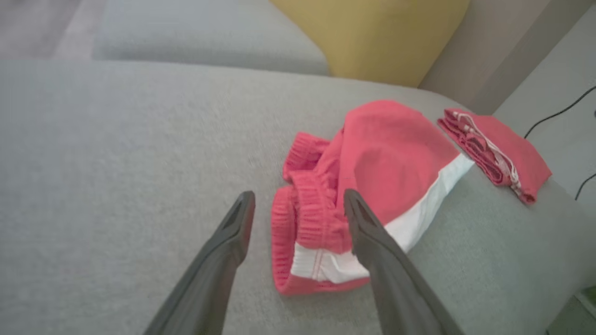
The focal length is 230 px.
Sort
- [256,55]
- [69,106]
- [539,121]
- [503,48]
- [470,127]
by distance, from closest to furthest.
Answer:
[69,106], [470,127], [256,55], [503,48], [539,121]

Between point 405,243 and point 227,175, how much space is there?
0.154 meters

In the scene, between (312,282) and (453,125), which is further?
(453,125)

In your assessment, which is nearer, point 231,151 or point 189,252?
point 189,252

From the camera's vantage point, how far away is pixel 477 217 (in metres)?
0.272

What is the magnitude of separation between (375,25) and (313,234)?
2.073 feet

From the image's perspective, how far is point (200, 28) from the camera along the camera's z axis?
19.50 inches

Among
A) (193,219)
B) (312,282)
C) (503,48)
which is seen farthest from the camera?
(503,48)

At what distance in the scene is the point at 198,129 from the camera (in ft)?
0.761

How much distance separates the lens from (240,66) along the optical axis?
0.516 metres

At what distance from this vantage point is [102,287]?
12.9 cm

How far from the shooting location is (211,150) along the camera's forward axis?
0.218m

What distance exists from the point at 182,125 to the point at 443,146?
284 mm

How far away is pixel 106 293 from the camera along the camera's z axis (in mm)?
128

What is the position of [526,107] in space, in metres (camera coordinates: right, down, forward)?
(0.771, -0.236, 0.731)

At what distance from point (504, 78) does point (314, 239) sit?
34.24 inches

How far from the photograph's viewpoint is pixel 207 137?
0.228 m

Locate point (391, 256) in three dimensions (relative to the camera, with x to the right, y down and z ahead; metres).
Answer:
(0.029, 0.025, 0.071)

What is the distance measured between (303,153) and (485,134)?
1.191 feet

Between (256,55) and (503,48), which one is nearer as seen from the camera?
(256,55)

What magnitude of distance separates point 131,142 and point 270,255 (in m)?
0.160

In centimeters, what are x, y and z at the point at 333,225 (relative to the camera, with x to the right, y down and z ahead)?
(2.1, 2.9, 13.4)

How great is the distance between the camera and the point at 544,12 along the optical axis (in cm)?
50.5
